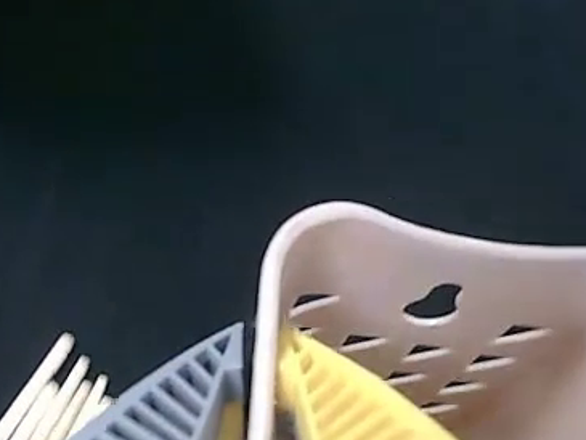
The camera sees the chopsticks located at (24, 426) at a depth of 254 mm.
In this image, the depth of the spot at (222, 346) is roughly 121 mm.
The camera is separated from the spot at (554, 182) by 359 mm.
Depth comparison of the spot at (390, 403) and the spot at (101, 355): the farther is the spot at (101, 355).
The distance from the chopsticks located at (24, 426) to the spot at (222, 346) is 164 mm.
The range from the camera to the spot at (451, 2) is 399 mm.
In camera coordinates, the spot at (419, 137) has a depth of 352 mm.
In the real scene, the spot at (442, 4) and the spot at (390, 403) are separated by 335 mm, point to point.
